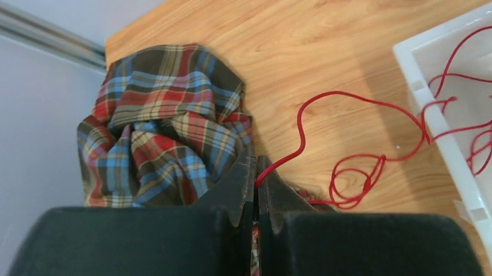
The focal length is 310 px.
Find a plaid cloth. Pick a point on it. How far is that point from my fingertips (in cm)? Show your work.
Where the fingertips would meet: pixel (257, 159), depth: about 14.9 cm
Plaid cloth: pixel (164, 132), depth: about 33.5 cm
Forward = object depth - fingertip depth = 33.5 - 14.9 = 18.6 cm
Right of the fingertips: about -10.3 cm
Down from the fingertips: about -0.6 cm
Distance = sqrt(forward^2 + right^2 + down^2) = sqrt(18.6^2 + (-10.3)^2 + (-0.6)^2) = 21.3 cm
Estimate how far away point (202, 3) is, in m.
0.42
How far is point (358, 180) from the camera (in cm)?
29.0
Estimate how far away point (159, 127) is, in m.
0.34
